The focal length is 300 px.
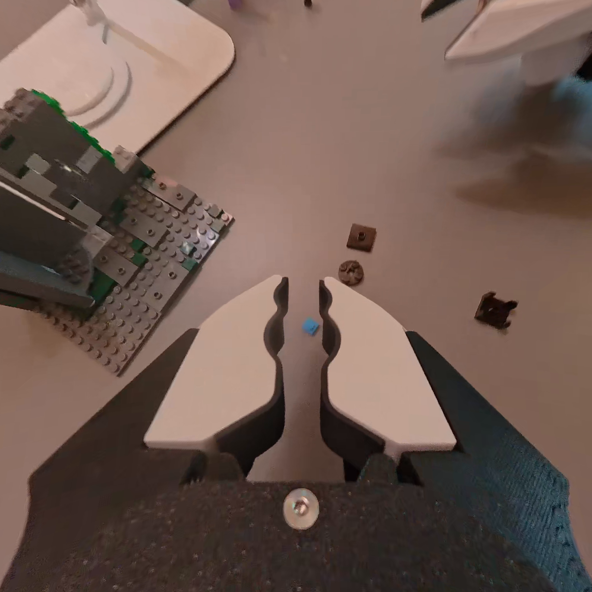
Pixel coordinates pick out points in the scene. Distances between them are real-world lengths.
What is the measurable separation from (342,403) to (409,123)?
0.728 ft

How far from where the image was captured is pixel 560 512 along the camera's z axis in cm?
5.1

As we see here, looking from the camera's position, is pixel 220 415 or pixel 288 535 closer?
pixel 288 535

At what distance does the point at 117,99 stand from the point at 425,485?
12.26 inches

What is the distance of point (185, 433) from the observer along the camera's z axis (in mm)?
64

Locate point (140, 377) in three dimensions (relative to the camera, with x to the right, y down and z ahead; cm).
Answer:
(-4.0, 2.1, 7.8)

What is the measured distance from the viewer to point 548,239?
18.5 cm

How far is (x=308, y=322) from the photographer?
18.7cm

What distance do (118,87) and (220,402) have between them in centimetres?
28.4

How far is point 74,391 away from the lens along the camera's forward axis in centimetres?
19.7

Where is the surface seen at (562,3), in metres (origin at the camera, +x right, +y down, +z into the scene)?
(0.104, -0.113, 0.115)

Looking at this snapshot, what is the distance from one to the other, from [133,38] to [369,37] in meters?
0.197

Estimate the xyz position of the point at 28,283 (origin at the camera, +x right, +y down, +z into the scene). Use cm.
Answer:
(-13.6, -0.6, 15.9)

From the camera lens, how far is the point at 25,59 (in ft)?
0.885

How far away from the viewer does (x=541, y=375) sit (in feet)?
0.544

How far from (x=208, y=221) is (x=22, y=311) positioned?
14.4 cm

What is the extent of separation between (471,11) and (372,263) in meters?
0.224

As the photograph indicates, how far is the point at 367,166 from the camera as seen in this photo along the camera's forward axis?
0.699 ft

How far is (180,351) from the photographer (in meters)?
0.086
